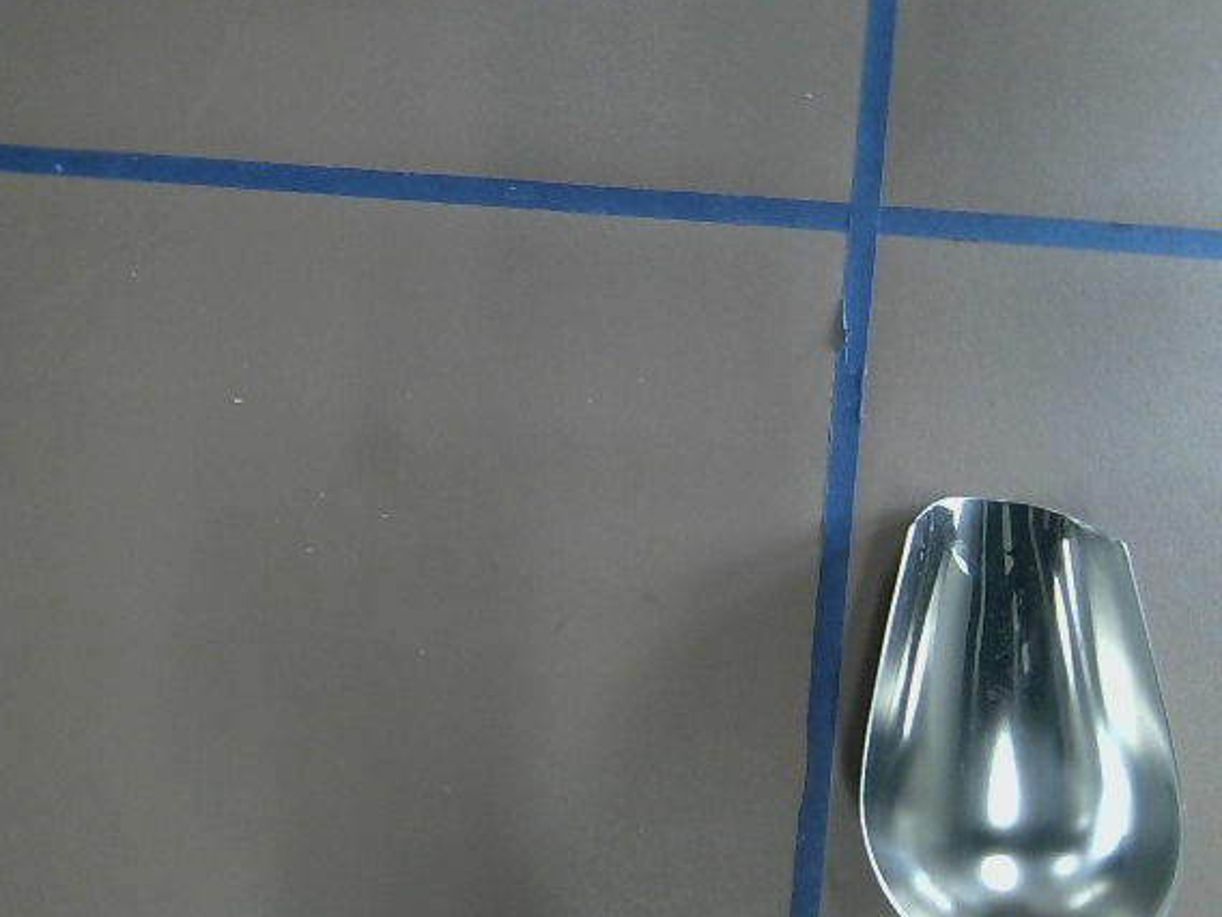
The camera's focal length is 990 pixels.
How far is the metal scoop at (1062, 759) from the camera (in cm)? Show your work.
Physical size ≈ 9.8 cm
Endpoints: (861, 759), (1175, 759)
Apparent size = 1175 - 861 = 314 px
Distance = focal length * physical size / apparent size = 990 * 9.8 / 314 = 30.9 cm
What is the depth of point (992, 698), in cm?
32.6
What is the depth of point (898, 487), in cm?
34.5
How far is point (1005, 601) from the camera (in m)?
0.33
